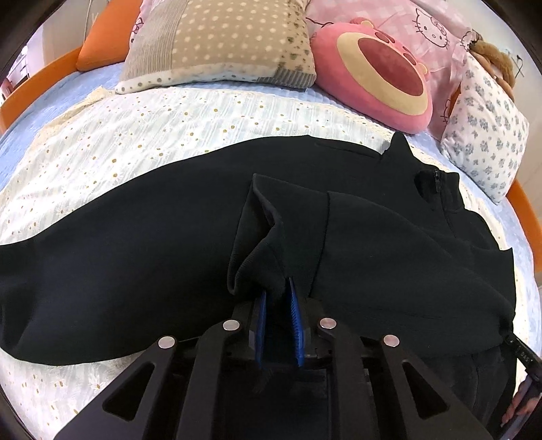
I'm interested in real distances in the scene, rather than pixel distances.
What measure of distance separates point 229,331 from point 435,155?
601 mm

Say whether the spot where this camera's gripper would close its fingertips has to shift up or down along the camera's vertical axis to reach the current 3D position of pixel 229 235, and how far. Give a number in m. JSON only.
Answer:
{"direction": "up", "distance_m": 0.034}

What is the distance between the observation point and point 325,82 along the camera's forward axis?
34.8cm

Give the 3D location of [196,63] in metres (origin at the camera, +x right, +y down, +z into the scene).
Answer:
(-0.135, -0.301, 0.258)

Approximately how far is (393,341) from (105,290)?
16.2 centimetres

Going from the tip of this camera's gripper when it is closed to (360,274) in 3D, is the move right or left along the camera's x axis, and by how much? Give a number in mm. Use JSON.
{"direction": "right", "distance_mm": 59}

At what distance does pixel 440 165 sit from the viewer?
33.2cm

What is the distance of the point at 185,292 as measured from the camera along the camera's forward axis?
0.376 ft

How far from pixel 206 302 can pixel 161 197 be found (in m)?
0.087

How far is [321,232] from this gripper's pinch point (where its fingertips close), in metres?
0.048

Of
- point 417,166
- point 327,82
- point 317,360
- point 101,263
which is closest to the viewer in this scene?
point 317,360

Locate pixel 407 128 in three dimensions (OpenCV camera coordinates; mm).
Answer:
(308, -241, 359)

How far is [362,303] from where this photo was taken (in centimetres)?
12.4

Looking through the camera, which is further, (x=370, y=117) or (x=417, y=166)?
(x=370, y=117)

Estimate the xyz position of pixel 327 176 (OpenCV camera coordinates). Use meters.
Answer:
(0.052, -0.056, 0.193)

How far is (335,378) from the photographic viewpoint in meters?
0.050

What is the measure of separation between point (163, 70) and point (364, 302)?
0.449 m

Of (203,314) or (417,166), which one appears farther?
(417,166)

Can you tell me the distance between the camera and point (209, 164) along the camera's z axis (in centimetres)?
16.8

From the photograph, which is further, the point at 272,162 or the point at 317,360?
the point at 272,162

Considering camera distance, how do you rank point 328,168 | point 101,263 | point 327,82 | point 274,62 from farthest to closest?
point 327,82, point 274,62, point 328,168, point 101,263

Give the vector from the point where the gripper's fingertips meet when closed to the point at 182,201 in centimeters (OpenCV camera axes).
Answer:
(-6.6, -5.8, 1.2)

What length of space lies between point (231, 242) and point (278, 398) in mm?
99

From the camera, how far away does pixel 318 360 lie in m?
0.064

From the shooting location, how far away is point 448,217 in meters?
0.219

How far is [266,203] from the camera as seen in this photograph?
134 mm

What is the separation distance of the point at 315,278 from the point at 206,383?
9.3 centimetres
